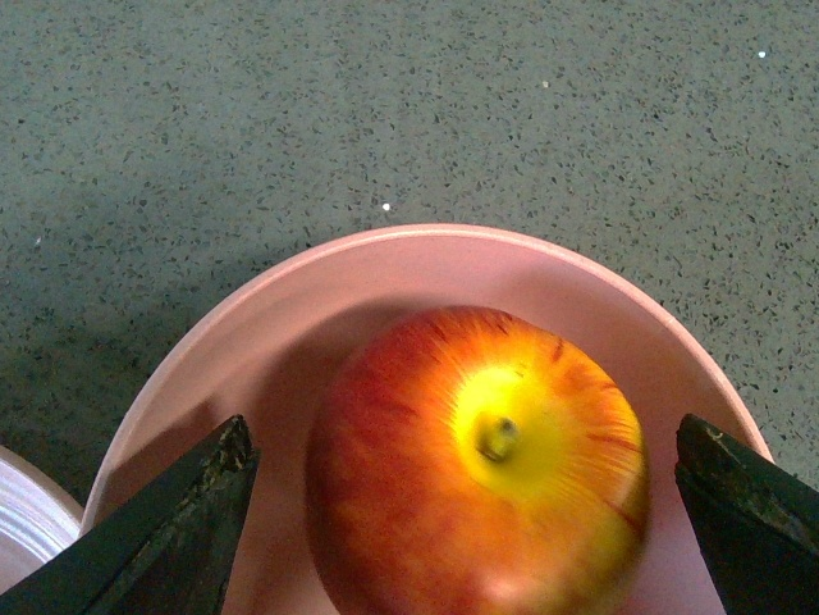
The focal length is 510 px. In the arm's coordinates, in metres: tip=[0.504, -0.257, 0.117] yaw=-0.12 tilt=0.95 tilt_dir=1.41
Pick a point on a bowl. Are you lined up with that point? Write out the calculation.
Bowl: pixel (321, 301)
Where the gripper would land if lowered vertically: (453, 422)
Error right in the picture ≈ -0.029 m
Error up in the picture ≈ 0.029 m
Picture right, in the arm's axes = (cos(yaw), sin(yaw)) = (cos(-0.12), sin(-0.12)) = (0.993, -0.120)
Picture up, in the arm's axes = (-sin(yaw), cos(yaw)) = (0.120, 0.993)
Move = error right · picture right + error up · picture up = -0.029 · (0.993, -0.120) + 0.029 · (0.120, 0.993) = (-0.025, 0.032) m
New position = tip + move = (0.504, -0.257) + (-0.025, 0.032) = (0.479, -0.225) m
Distance to move = √((-0.025)² + 0.032²) = 0.041 m
Lined up (within 0.02 m)? 0.041 ≥ 0.02, so no
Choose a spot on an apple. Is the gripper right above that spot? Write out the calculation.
Apple: pixel (480, 463)
Where the gripper would land if lowered vertically: (453, 422)
Error right in the picture ≈ 0.003 m
Error up in the picture ≈ -0.009 m
Picture right, in the arm's axes = (cos(yaw), sin(yaw)) = (cos(-0.12), sin(-0.12)) = (0.993, -0.120)
Picture up, in the arm's axes = (-sin(yaw), cos(yaw)) = (0.120, 0.993)
Move = error right · picture right + error up · picture up = 0.003 · (0.993, -0.120) + (-0.009) · (0.120, 0.993) = (0.002, -0.009) m
New position = tip + move = (0.504, -0.257) + (0.002, -0.009) = (0.506, -0.266) m
Distance to move = √(0.002² + (-0.009)²) = 0.009 m
Lined up (within 0.02 m)? 0.009 < 0.02, so yes
